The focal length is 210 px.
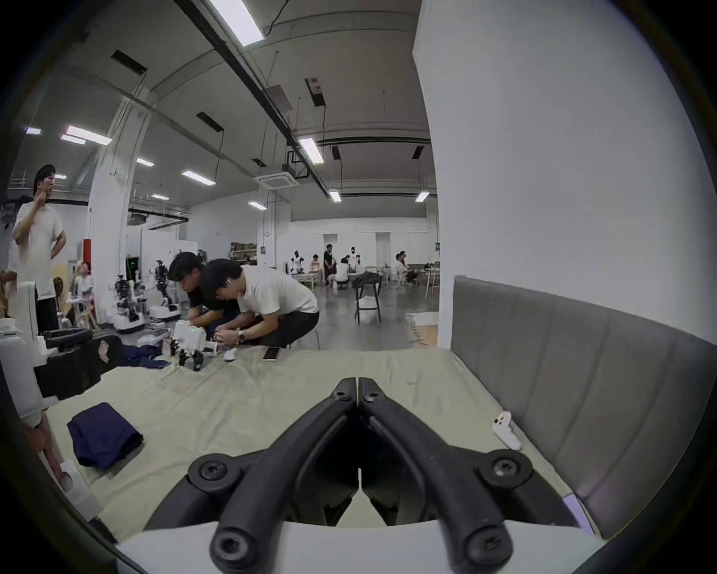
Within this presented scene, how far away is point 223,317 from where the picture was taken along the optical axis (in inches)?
53.72

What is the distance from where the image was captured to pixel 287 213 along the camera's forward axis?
7.38m

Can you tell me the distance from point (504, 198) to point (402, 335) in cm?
227.3

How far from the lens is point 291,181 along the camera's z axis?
17.927 ft

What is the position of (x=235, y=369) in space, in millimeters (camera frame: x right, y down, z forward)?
(-552, 367, 805)

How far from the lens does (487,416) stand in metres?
0.49

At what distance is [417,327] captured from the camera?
290.2 cm

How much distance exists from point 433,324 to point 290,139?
15.090 feet

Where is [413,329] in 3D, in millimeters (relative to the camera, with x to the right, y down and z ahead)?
(764, 581, 2847)

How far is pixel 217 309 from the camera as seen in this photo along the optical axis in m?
1.34

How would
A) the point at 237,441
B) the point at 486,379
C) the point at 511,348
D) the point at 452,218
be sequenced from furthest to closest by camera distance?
the point at 452,218
the point at 486,379
the point at 511,348
the point at 237,441

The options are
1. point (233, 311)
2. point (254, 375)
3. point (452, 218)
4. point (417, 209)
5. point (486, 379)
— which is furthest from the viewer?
point (417, 209)

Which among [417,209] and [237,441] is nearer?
[237,441]

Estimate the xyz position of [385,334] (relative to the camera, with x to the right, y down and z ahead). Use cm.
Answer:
(35.2, 61.9, 278.0)

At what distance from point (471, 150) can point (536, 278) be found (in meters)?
0.69

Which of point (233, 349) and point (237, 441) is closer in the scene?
point (237, 441)

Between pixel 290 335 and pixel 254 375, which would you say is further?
pixel 290 335

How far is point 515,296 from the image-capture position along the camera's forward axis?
519mm

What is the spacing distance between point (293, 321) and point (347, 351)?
43.2 cm

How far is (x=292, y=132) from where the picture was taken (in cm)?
360.3

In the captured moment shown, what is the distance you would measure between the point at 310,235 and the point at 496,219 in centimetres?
714.0

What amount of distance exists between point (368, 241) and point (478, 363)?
22.017 feet

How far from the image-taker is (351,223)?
23.554 feet
